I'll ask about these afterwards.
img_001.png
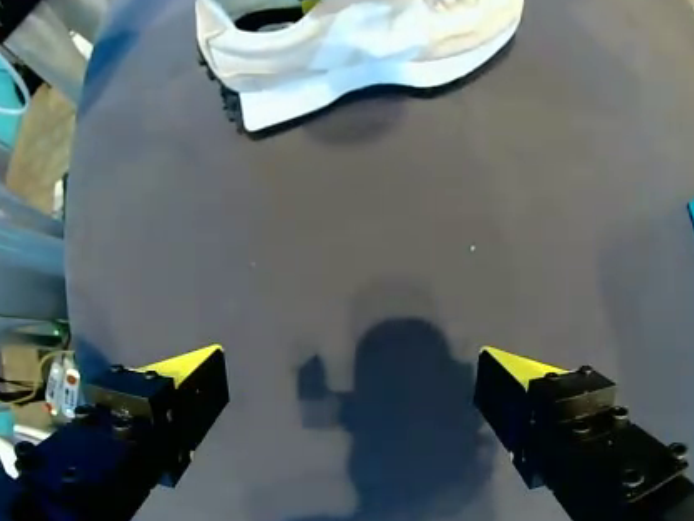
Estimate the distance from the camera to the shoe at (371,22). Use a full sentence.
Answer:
From the lens, the shoe at (371,22) is about 19.5 centimetres away.
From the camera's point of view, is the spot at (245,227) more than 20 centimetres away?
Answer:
Yep
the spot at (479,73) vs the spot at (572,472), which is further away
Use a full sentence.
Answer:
Of the spot at (479,73) and the spot at (572,472), the one with the larger depth is the spot at (479,73).
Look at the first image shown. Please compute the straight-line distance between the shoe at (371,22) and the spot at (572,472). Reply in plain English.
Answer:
Straight-line distance, the shoe at (371,22) to the spot at (572,472): 25.1 centimetres.
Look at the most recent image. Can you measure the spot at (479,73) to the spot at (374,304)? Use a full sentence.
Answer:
As the crow flies, the spot at (479,73) to the spot at (374,304) is 22.1 centimetres.
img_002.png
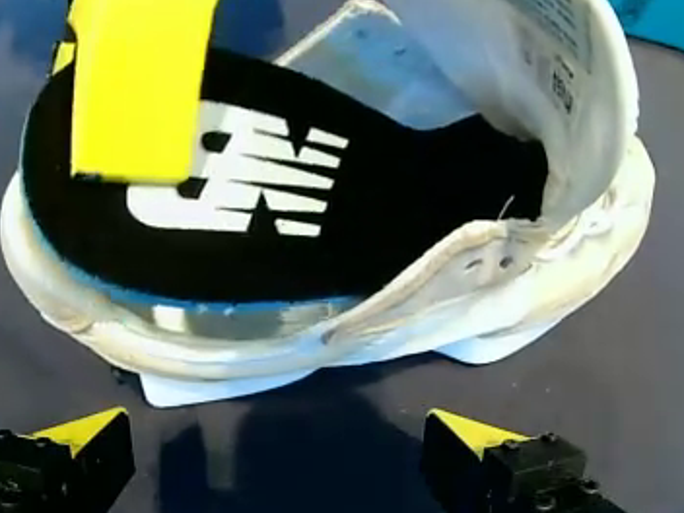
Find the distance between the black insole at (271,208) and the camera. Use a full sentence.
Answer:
The camera is separated from the black insole at (271,208) by 8.8 centimetres.
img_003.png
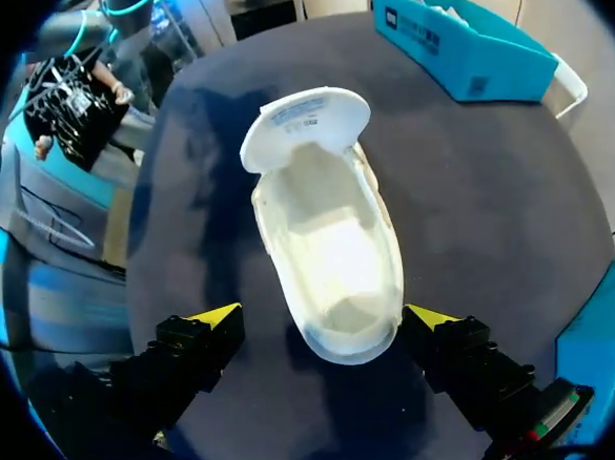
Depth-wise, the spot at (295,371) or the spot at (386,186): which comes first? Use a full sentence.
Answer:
Comparing the spot at (295,371) and the spot at (386,186), the smaller distance from the camera belongs to the spot at (295,371).
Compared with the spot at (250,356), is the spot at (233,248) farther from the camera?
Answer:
Yep
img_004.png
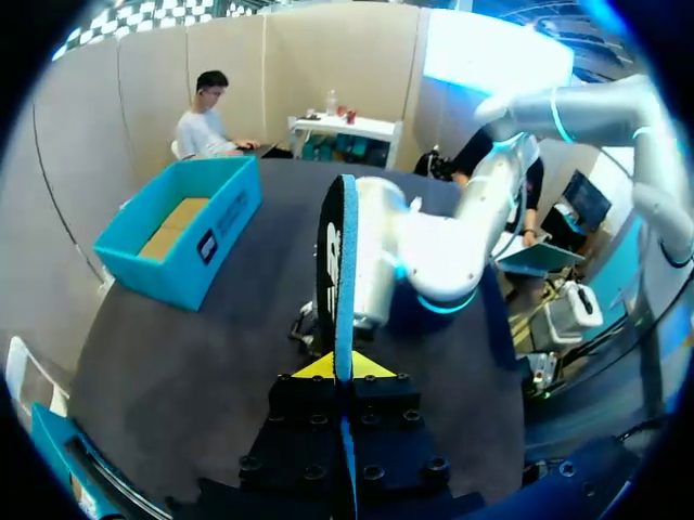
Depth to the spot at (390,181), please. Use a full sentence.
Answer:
The z-distance from the camera to the spot at (390,181) is 74.4 centimetres.
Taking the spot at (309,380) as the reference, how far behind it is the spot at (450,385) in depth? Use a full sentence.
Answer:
From the camera, the spot at (450,385) is more distant than the spot at (309,380) by 23.4 centimetres.
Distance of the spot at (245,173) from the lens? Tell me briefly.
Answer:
The depth of the spot at (245,173) is 47.2 centimetres.
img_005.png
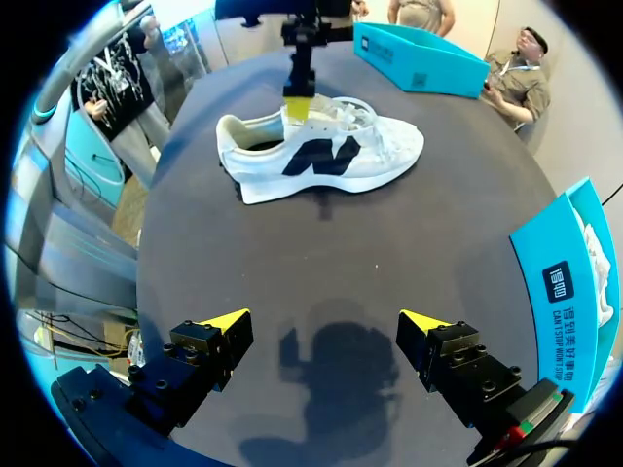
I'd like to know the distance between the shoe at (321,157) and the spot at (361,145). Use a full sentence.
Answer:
A straight line from the shoe at (321,157) to the spot at (361,145) would be 5.4 centimetres long.
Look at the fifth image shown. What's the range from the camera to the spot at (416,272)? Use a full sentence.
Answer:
The distance from the camera to the spot at (416,272) is 23.4 centimetres.
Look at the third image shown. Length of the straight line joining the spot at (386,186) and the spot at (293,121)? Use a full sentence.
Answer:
Taking depth into account, the spot at (386,186) and the spot at (293,121) are 17.0 centimetres apart.
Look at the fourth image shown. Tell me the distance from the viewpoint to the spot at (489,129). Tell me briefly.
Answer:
The depth of the spot at (489,129) is 35.3 centimetres.
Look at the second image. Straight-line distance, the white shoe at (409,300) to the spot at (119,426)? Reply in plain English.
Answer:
Straight-line distance, the white shoe at (409,300) to the spot at (119,426): 7.8 centimetres.
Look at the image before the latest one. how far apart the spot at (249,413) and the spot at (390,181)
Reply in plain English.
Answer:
Straight-line distance, the spot at (249,413) to the spot at (390,181): 75.9 centimetres.
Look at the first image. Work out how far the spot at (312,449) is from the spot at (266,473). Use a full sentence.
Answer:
The Euclidean distance from the spot at (312,449) to the spot at (266,473) measures 4.8 centimetres.
